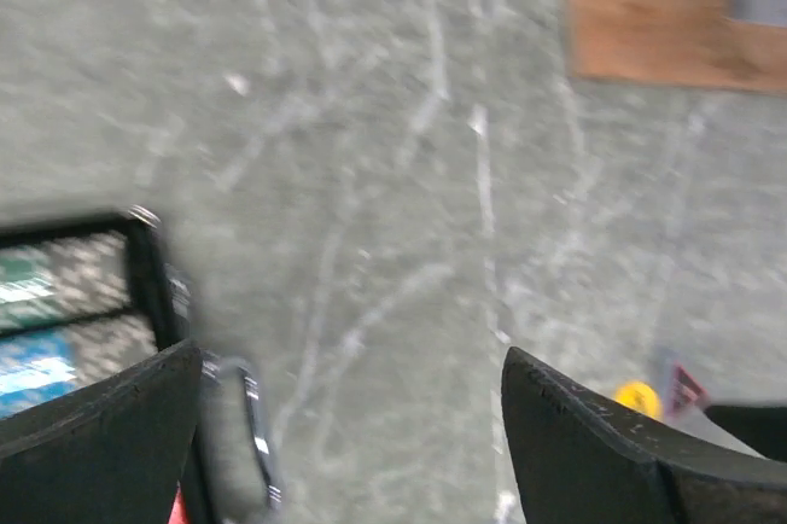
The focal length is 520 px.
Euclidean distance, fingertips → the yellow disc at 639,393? Roughly 37.9 centimeters.
